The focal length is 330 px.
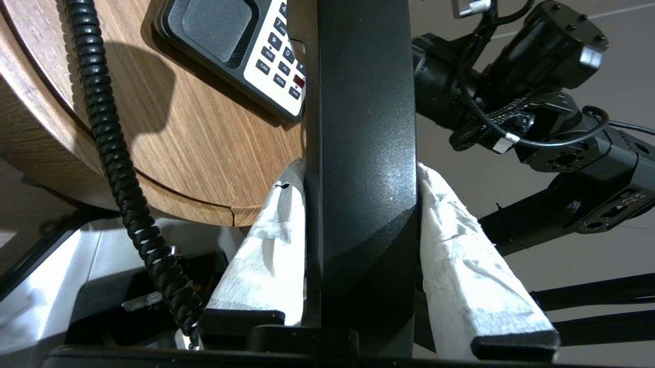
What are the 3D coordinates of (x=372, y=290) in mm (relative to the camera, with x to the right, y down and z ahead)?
(12, 29, 96)

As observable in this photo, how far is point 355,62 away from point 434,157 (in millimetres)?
1022

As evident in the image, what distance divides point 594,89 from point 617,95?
47 millimetres

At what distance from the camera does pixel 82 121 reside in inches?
8.56

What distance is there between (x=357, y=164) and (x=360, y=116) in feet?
0.048

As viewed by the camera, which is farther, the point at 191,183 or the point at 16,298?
the point at 16,298

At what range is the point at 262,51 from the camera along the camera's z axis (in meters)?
0.294

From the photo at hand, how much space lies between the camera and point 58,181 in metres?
0.280

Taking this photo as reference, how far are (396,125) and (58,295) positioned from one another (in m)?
0.644

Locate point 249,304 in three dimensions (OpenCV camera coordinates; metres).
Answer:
(-0.016, 0.022, 0.064)

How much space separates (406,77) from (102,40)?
8.72 inches

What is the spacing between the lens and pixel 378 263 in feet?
0.322

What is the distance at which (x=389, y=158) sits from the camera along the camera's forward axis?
0.099m

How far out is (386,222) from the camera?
0.323 ft

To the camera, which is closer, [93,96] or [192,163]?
[93,96]

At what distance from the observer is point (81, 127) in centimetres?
21.9

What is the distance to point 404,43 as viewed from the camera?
0.101 m

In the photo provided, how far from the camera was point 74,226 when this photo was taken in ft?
1.789

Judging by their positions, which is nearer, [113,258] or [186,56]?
[186,56]

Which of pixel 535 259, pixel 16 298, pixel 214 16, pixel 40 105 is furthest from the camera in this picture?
pixel 535 259

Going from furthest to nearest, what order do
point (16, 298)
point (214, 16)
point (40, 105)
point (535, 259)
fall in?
point (535, 259)
point (16, 298)
point (214, 16)
point (40, 105)

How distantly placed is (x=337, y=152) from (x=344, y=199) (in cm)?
1.4

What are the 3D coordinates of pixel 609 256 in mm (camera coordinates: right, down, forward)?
(625, 151, 749)
